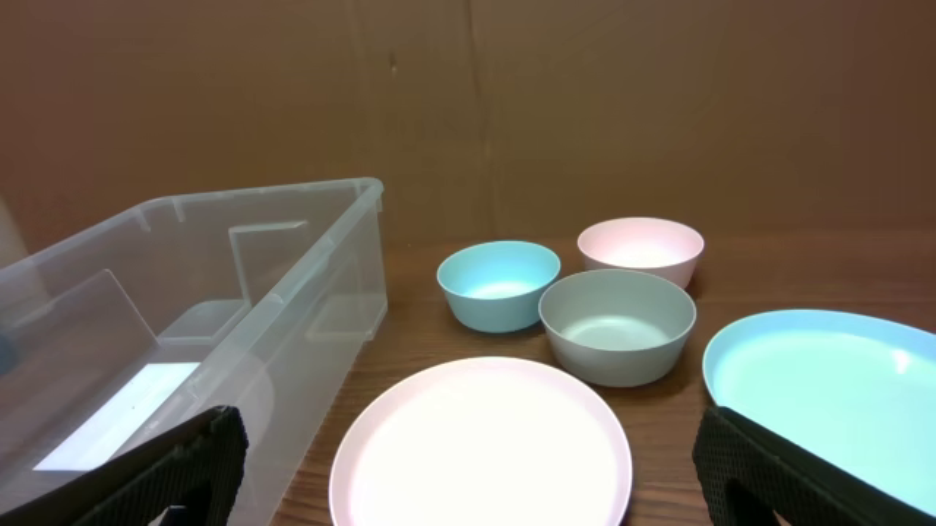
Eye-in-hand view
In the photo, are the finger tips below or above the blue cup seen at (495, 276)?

below

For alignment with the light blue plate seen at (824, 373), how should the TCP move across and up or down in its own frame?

right 0.26 m, down 0.15 m

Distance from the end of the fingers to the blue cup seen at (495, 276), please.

0.43 m

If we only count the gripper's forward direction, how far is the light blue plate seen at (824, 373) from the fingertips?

0.21 m

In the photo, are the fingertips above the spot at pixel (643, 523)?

yes

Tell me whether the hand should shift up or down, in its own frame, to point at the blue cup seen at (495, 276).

down

